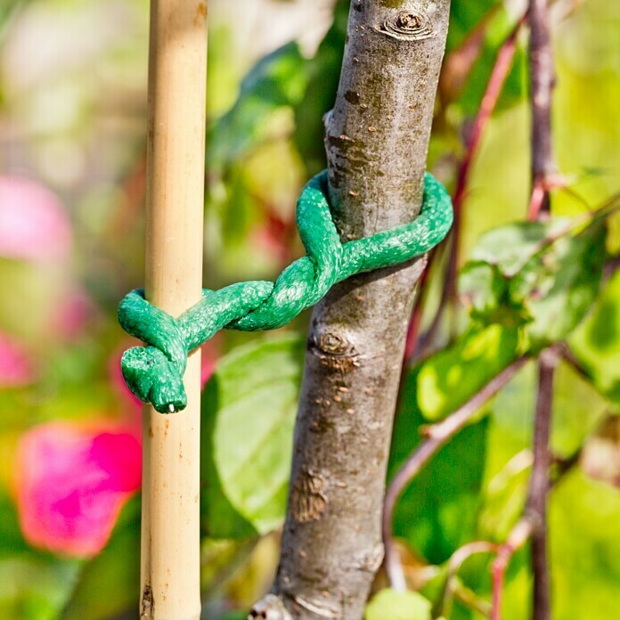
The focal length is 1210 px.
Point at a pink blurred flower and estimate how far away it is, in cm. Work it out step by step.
Location: (75, 485)
Edge pixels: (37, 545), (109, 428)
Span in pixels = sqrt((109 - 37)^2 + (545 - 428)^2) = 137 px
True span: about 4.5 cm
Distance = focal length * true span / span in pixels = 1210 * 4.5 / 137 = 39.7 cm
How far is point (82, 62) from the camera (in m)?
0.463
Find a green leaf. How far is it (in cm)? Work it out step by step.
Location: (249, 436)
Edge pixels: (233, 536), (265, 338)
Span in pixels = sqrt((265 - 233)^2 + (536 - 338)^2) = 201 px
True span: about 5.7 cm
Distance = focal length * true span / span in pixels = 1210 * 5.7 / 201 = 34.3 cm
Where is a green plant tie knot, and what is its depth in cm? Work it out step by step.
Location: (268, 297)
Edge pixels: (124, 369), (447, 195)
Span in pixels = sqrt((447 - 124)^2 + (369 - 195)^2) = 367 px
True span: about 8.0 cm
Distance = focal length * true span / span in pixels = 1210 * 8.0 / 367 = 26.4 cm
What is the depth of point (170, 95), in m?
0.252
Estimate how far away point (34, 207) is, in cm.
44.8
